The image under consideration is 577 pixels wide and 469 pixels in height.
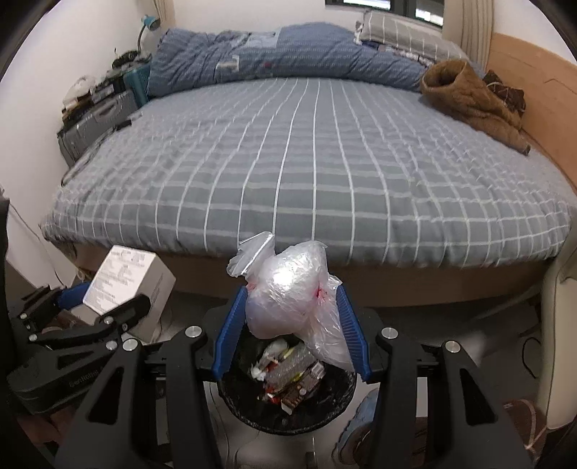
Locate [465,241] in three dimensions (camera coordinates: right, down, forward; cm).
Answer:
(25.1, 0.8, 25.4)

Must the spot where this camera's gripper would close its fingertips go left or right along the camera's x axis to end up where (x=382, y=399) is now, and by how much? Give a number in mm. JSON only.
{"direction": "right", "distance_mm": 24}

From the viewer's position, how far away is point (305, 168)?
1.037 ft

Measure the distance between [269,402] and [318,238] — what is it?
44.0 cm

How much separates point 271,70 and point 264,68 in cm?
3.1

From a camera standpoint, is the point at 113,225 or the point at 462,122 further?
the point at 462,122

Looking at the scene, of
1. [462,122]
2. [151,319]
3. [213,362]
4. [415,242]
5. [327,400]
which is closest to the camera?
[213,362]

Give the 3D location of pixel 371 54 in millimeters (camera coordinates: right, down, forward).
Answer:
(349, -816, 711)

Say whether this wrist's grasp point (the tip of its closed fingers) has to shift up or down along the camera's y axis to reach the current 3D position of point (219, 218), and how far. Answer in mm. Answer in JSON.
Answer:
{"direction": "up", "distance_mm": 59}

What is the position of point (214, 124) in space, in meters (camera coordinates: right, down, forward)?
(-0.194, -0.273, 0.473)

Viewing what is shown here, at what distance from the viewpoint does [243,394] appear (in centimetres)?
38.2

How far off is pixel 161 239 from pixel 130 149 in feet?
1.12

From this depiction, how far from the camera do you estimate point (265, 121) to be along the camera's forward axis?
0.46 meters

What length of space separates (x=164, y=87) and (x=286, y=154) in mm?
1011

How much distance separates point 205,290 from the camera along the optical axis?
456 mm

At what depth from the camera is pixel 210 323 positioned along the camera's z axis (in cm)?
8.2

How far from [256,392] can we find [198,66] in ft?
4.35

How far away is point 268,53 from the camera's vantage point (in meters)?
0.75

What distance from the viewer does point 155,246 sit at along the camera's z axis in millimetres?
314

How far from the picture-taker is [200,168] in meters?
0.34

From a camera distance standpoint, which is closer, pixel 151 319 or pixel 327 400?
pixel 151 319

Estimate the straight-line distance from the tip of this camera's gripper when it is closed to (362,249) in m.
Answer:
0.17

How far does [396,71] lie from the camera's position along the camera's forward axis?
0.73m

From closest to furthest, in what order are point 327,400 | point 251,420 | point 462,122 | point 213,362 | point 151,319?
point 213,362 < point 151,319 < point 251,420 < point 327,400 < point 462,122

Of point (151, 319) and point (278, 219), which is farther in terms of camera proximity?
point (278, 219)

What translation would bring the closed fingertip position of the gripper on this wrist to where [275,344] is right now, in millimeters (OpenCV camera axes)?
(-49, 251, 408)

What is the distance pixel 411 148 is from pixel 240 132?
1.172 ft
